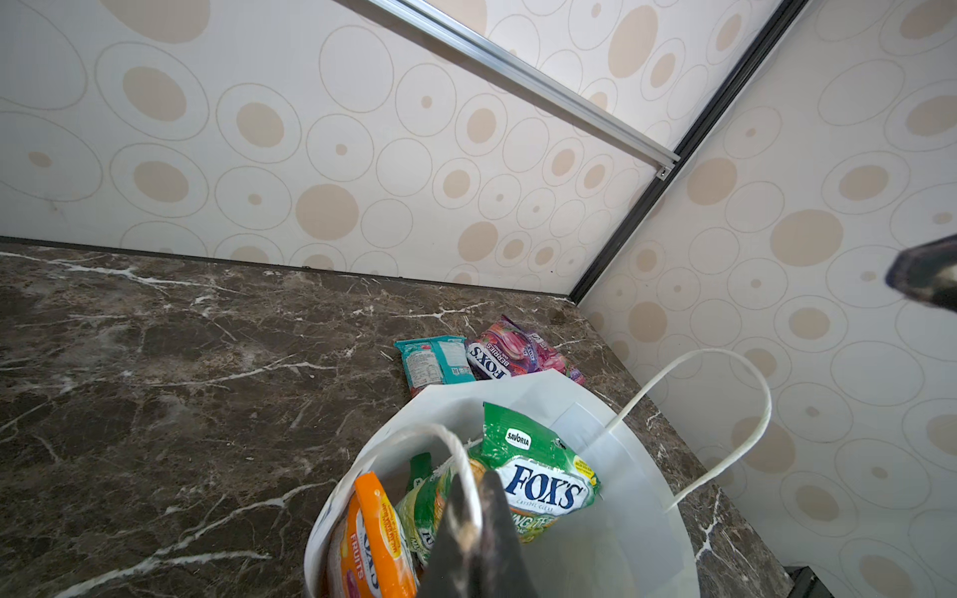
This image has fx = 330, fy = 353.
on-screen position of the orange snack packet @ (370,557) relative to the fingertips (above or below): Below
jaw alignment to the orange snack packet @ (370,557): Left 54 millimeters; down 105 millimeters
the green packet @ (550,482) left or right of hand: Right
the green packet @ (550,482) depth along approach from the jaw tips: 96 millimeters
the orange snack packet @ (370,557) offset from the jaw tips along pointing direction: 39 millimeters
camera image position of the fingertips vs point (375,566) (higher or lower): Higher
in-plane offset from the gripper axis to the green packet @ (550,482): Right 56 millimeters; down 129 millimeters
